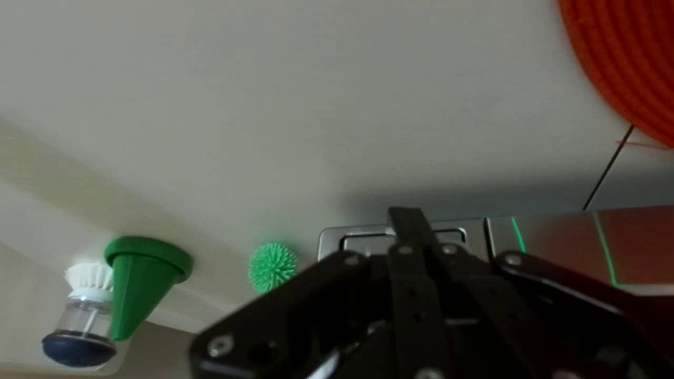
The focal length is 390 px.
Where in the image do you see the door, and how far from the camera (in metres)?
(557, 245), 0.185 metres

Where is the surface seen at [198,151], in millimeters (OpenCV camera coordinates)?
(-77, -22, 214)

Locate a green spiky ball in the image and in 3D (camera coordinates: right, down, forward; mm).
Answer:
[273,266], at (-47, 54, 279)

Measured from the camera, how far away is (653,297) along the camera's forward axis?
162mm

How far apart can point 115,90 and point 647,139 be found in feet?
0.817

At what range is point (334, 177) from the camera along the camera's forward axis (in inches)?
8.77

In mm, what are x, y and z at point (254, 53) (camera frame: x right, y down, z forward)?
(-34, -57, 159)

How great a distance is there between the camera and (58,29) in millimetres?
158

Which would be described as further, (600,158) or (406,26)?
(600,158)

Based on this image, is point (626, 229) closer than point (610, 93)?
No

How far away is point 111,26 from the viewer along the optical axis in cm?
15.5

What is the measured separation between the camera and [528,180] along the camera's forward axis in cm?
21.0

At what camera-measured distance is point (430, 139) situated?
19.0cm

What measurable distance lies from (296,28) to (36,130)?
0.164 meters

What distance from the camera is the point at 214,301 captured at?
421 millimetres

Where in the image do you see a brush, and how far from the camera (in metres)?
(86, 316), 0.333 metres

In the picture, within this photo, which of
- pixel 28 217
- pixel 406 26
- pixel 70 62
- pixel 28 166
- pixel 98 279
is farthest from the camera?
pixel 98 279

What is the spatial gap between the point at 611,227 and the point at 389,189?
11.1 centimetres

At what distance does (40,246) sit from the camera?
1.110ft

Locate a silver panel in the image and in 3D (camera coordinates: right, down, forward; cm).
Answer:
(337,238), at (0.0, 2.6, 21.6)

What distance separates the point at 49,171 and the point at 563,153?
29.7cm

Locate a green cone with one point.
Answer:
[141, 284]
